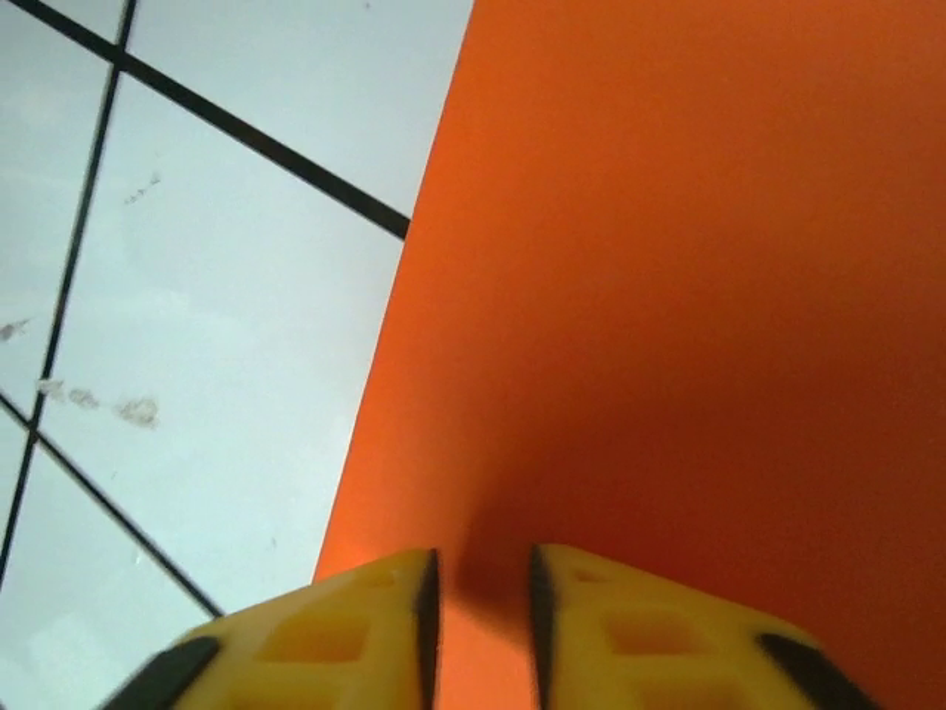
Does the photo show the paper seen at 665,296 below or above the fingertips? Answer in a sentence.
The paper seen at 665,296 appears above the fingertips in the photo.
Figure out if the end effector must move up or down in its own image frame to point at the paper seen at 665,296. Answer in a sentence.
Move up in the image.
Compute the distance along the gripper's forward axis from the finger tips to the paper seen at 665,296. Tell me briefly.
9 millimeters in the pointing direction.
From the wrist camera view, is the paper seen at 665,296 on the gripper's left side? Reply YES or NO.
NO
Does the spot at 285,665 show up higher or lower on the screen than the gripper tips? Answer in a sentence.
The spot at 285,665 is lower in the photo.
